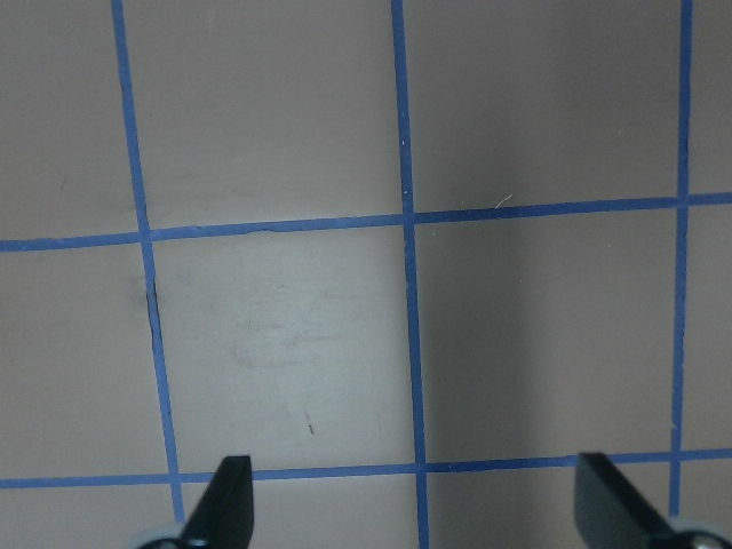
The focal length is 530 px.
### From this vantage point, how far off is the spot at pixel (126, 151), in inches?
About 18.6 inches.

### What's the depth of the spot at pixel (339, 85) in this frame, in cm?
About 45.7 centimeters.

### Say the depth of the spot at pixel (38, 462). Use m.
About 0.518 meters.

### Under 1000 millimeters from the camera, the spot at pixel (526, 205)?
Yep.

